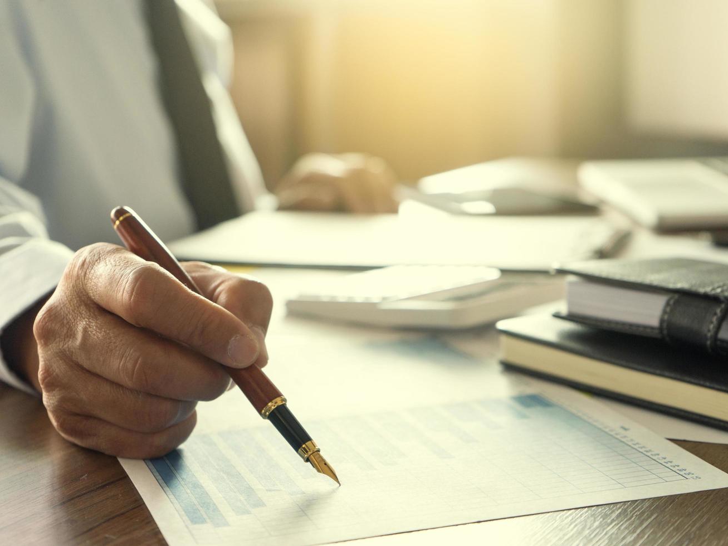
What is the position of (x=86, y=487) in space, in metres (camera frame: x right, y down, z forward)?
(-0.14, 0.10, 0.37)

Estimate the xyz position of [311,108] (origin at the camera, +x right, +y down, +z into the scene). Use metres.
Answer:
(-0.20, -0.61, 2.81)

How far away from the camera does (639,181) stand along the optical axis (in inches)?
43.4

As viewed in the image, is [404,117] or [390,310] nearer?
[390,310]

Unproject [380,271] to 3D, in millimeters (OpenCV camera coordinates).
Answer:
(15, -2, 704)

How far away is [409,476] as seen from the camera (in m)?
0.37

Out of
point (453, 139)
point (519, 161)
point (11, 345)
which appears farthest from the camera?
point (453, 139)

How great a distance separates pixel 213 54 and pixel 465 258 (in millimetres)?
830

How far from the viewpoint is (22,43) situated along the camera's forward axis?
2.69 ft

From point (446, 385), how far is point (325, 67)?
2.40m

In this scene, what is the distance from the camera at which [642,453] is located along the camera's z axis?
1.29 feet

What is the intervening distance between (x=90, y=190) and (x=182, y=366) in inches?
22.5

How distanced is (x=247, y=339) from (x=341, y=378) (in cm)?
15

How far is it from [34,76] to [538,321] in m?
0.62

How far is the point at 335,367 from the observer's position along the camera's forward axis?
54 centimetres

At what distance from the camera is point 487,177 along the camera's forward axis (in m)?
1.44

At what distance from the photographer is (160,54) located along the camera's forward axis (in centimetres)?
106

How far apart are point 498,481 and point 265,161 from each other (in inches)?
104

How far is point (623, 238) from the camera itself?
86 cm

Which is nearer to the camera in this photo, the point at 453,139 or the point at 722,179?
the point at 722,179

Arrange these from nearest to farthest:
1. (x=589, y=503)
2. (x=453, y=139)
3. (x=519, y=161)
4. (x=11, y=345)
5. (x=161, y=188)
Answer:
(x=589, y=503) → (x=11, y=345) → (x=161, y=188) → (x=519, y=161) → (x=453, y=139)

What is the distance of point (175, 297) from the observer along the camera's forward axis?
37cm
